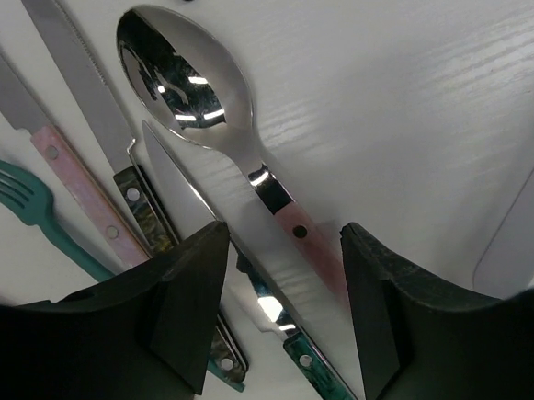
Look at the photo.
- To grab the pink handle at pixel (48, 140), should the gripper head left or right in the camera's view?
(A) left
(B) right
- A
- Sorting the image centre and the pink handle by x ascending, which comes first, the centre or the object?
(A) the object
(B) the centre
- A
